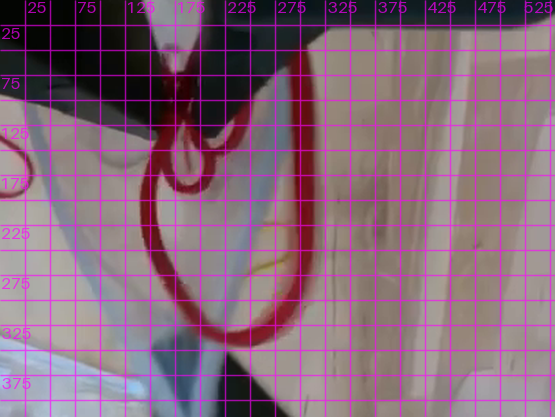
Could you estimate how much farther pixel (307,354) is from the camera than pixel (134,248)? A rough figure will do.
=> Around 0.05 m deeper.
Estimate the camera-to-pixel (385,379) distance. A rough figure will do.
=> It's roughly 0.35 m from the lens.
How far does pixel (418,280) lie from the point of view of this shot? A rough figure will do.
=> Roughly 0.31 m.
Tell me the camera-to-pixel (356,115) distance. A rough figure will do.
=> Maybe 0.26 m.
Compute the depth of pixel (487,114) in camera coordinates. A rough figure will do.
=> Approximately 0.27 m.
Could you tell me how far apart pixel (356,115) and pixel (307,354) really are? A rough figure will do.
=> Somewhere around 0.18 m.
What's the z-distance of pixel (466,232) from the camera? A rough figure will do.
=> Estimated at 0.30 m.
